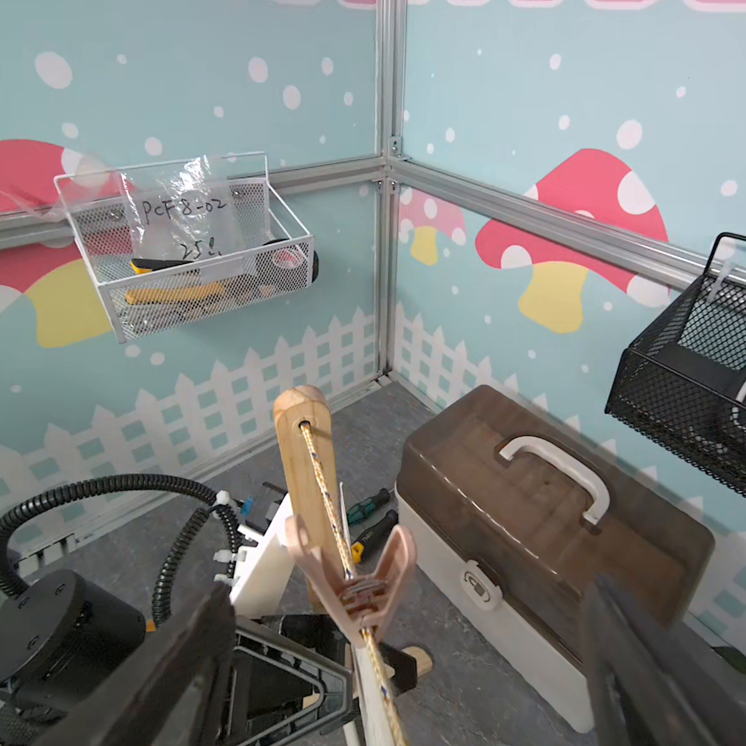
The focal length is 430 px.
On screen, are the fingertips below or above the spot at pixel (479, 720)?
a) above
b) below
a
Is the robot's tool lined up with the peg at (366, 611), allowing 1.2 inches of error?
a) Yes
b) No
b
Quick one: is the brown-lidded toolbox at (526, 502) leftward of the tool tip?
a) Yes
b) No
b
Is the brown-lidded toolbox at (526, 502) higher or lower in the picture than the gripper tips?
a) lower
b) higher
b
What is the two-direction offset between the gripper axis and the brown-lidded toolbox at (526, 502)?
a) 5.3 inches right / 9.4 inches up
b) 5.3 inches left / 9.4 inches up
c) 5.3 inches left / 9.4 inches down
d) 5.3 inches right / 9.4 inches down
d
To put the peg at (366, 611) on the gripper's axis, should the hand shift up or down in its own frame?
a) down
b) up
a
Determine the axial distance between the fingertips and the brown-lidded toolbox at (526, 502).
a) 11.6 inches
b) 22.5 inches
a
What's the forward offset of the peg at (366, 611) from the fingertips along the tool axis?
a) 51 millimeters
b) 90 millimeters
a
